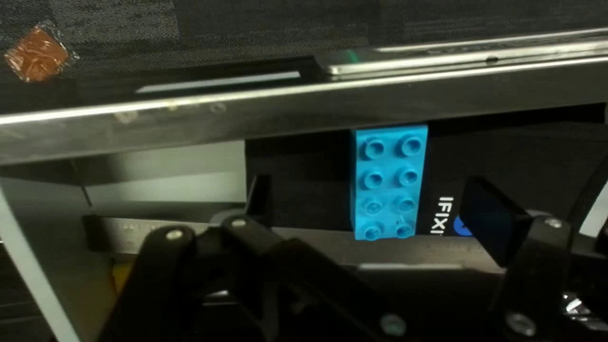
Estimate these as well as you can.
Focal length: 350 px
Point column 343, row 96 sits 138mm from the camera.
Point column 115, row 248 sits 211mm from the camera.
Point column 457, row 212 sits 206mm from the camera.
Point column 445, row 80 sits 138mm from the camera.
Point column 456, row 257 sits 220mm from the camera.
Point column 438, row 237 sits 213mm from the camera.
